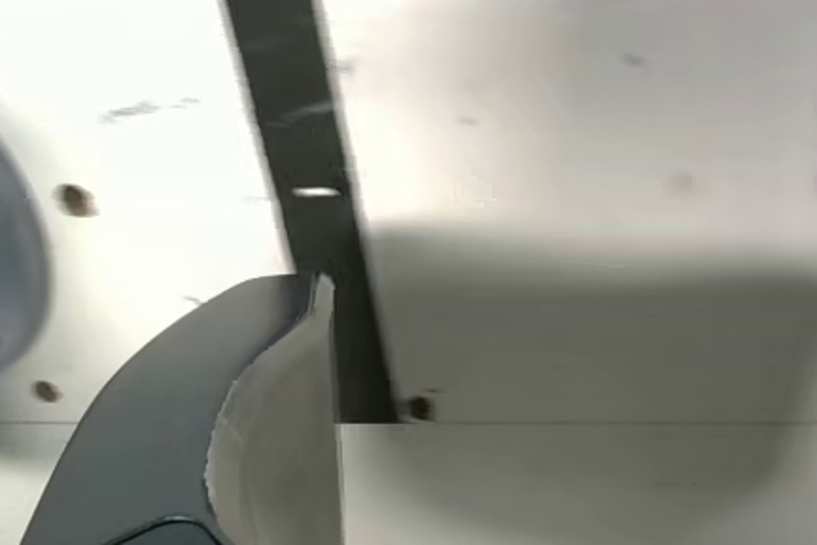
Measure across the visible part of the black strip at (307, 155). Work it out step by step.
Actual span ≈ 1.7 cm
Edges: (269, 165), (341, 147)
Span in the image = √((341 − 269)² + (165 − 147)²) = 74 px
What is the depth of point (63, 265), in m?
0.20
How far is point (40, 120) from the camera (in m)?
0.17
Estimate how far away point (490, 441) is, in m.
0.20
